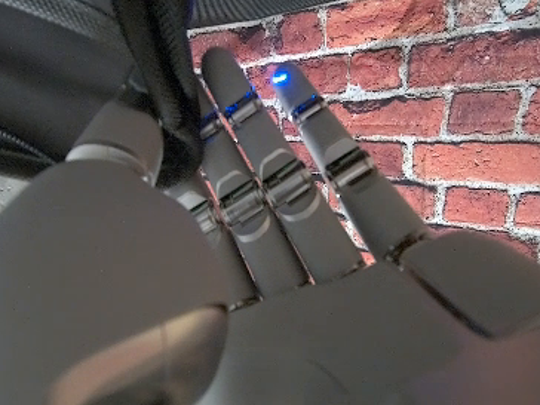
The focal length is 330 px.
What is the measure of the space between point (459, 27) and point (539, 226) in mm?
292

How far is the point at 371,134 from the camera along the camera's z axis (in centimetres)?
58.8

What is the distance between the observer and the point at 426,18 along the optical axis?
0.499 meters

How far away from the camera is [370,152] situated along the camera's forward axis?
1.963ft

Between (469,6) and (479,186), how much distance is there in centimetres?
23.7

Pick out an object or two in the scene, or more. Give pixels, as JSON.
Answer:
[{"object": "black strap", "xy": [157, 42]}]

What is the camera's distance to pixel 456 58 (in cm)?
49.7

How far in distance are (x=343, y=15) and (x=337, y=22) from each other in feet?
0.042

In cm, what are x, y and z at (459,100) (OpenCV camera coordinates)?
(27.6, -13.8, 51.0)

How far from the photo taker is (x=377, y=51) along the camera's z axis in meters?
0.543

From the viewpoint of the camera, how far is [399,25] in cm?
51.9

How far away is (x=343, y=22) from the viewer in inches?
21.60

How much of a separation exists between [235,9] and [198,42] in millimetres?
425

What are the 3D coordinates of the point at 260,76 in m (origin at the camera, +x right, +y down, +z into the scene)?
(-0.021, -0.220, 0.629)

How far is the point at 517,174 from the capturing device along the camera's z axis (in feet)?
1.672
